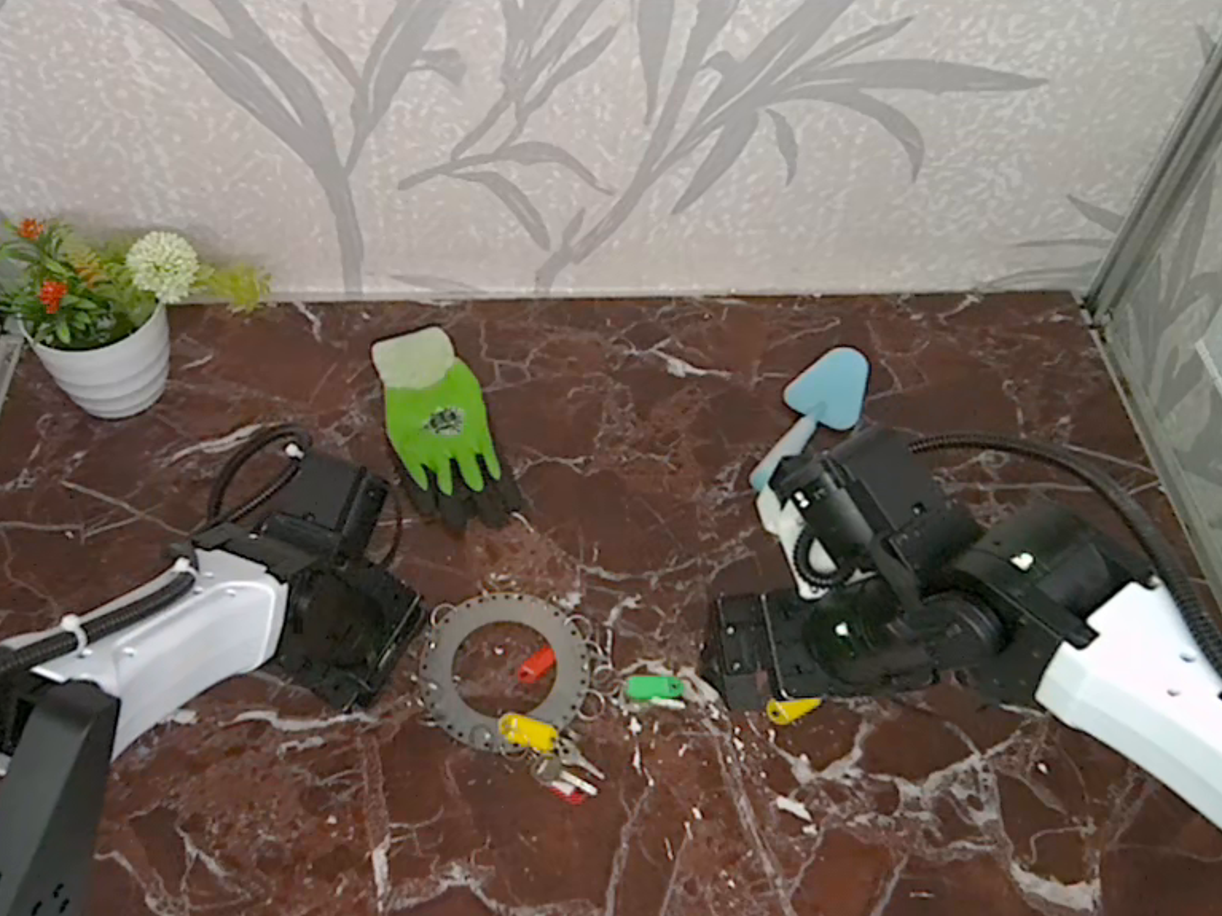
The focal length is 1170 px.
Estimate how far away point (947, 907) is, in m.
0.848
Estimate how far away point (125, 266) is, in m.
1.051
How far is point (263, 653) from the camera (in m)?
0.657
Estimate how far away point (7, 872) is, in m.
0.460
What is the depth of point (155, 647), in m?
0.557
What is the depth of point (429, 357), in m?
1.172
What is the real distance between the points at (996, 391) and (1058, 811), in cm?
43.0
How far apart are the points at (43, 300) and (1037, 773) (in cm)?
90.6
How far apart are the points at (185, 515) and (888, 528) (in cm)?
68.1
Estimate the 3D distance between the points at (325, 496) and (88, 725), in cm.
30.0
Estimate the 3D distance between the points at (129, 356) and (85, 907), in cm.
63.1
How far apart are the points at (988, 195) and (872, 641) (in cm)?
71.1
